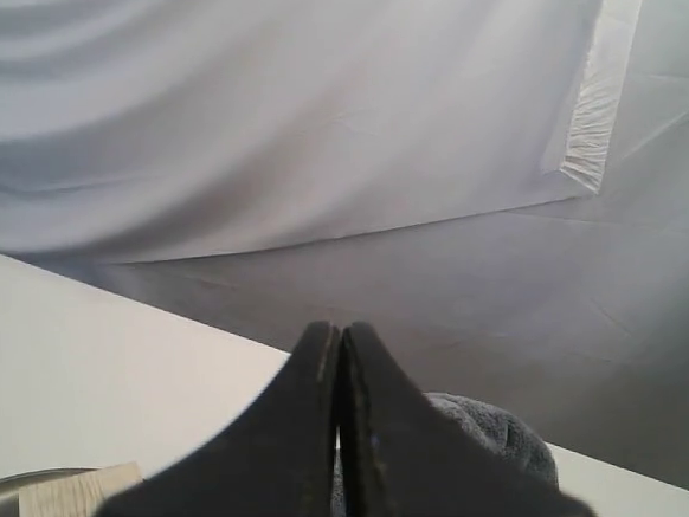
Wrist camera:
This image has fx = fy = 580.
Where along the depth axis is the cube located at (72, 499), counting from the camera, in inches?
16.1

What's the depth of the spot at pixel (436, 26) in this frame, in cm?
96.0

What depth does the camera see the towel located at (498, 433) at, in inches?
20.7

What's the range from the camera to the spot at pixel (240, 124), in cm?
114.4

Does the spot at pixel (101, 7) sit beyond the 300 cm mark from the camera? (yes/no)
no

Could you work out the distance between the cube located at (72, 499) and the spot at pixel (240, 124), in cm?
85.2

